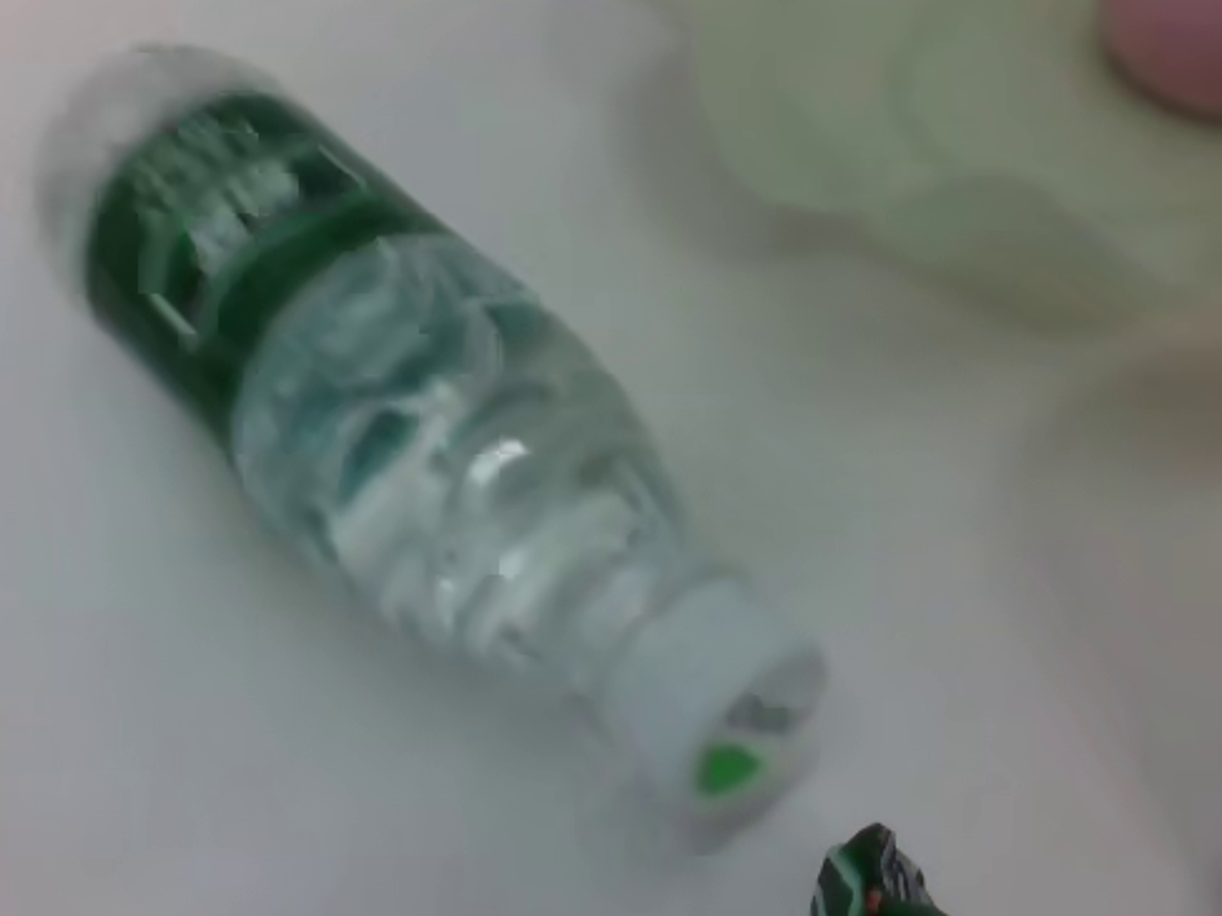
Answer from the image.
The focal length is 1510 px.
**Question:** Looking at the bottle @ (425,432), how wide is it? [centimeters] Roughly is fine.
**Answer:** 6 centimeters

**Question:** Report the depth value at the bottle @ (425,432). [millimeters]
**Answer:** 233 millimeters

